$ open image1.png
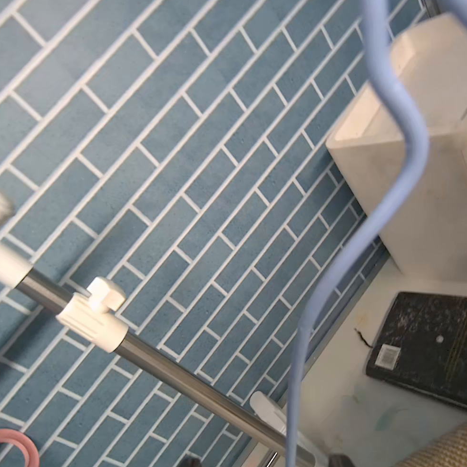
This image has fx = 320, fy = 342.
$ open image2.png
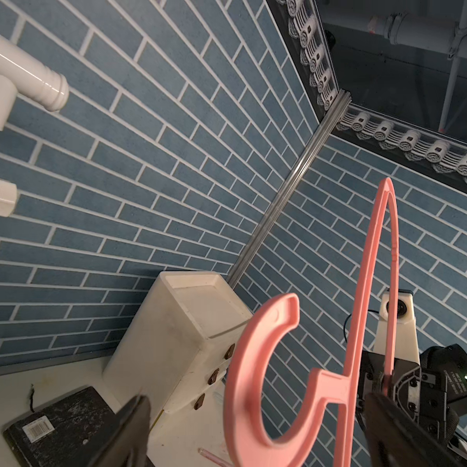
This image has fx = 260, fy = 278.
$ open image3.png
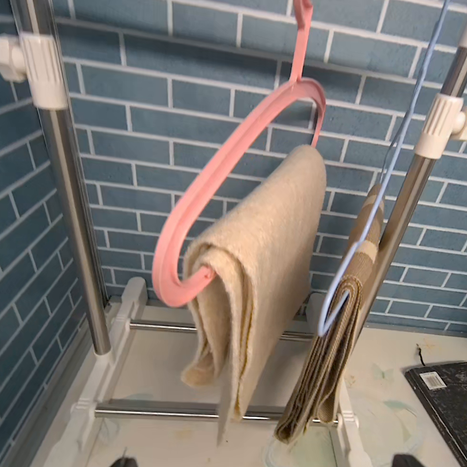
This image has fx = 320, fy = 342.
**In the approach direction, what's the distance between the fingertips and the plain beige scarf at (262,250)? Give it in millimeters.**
179 mm

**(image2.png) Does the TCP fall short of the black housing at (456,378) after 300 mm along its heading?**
no

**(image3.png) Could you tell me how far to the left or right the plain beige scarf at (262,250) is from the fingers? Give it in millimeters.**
2 mm left

